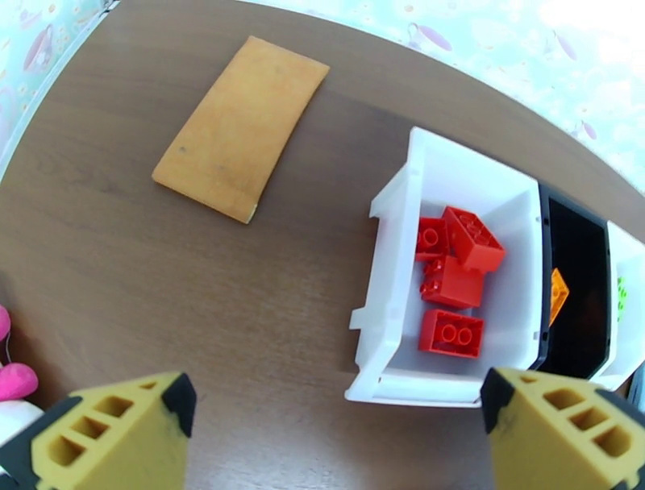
Between point (210, 41) and the flat orange card at pixel (241, 130), the greater distance from the camera belongs to point (210, 41).
The z-distance from the camera to point (434, 92) is thirty-four centimetres.
Of the two, point (92, 53) and point (521, 35), the farther is point (521, 35).
The straight-line distance between the flat orange card at pixel (241, 130) and point (128, 50) is nineteen centimetres.
The estimated distance from point (92, 53) to point (293, 43) is twenty-four centimetres.
